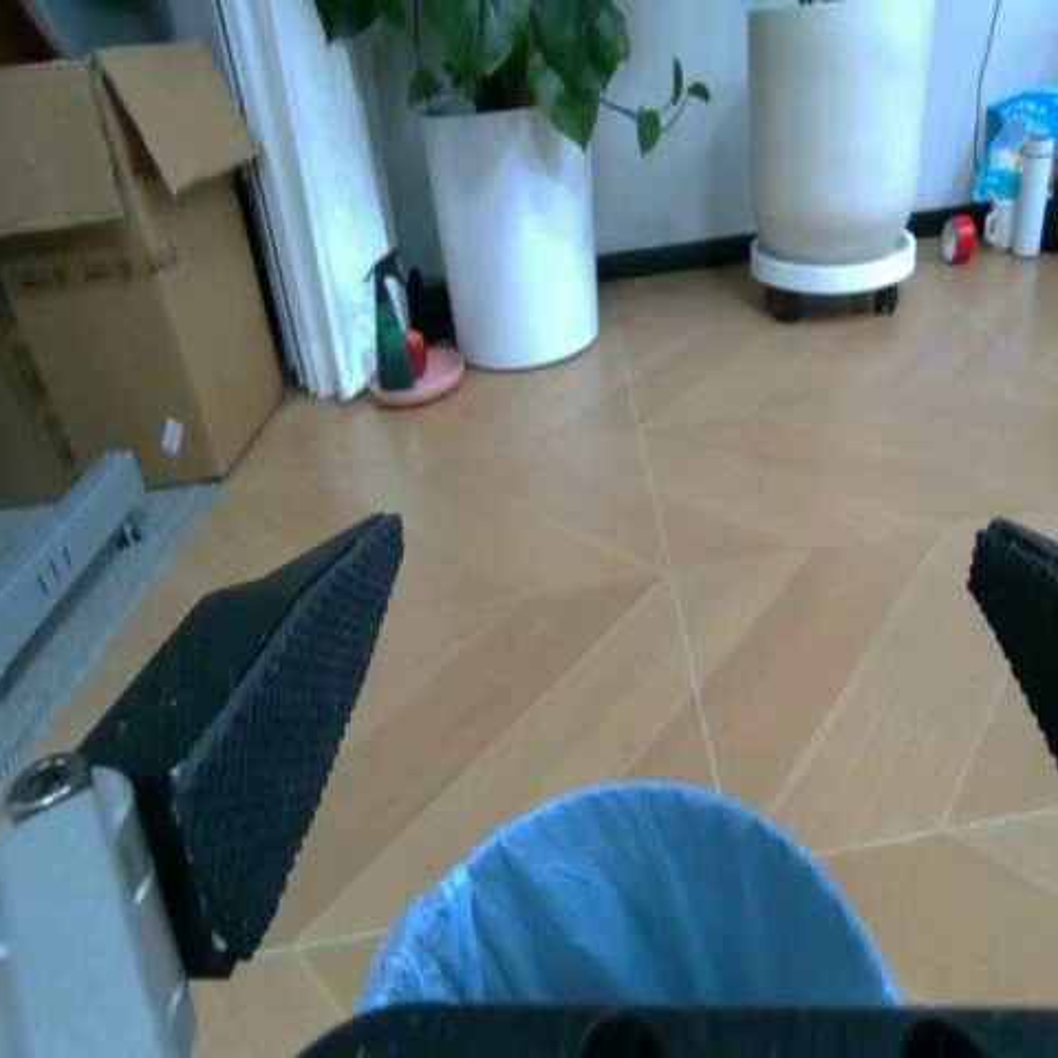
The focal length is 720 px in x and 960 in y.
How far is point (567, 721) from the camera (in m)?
0.818
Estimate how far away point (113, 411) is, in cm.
126.3
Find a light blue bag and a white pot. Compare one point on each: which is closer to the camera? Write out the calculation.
Light blue bag: pixel (638, 893), depth ≈ 43.2 cm
White pot: pixel (510, 181), depth ≈ 146.4 cm
Compare the depths: 43.2 < 146.4
Closer: light blue bag
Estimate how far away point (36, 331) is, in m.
1.198
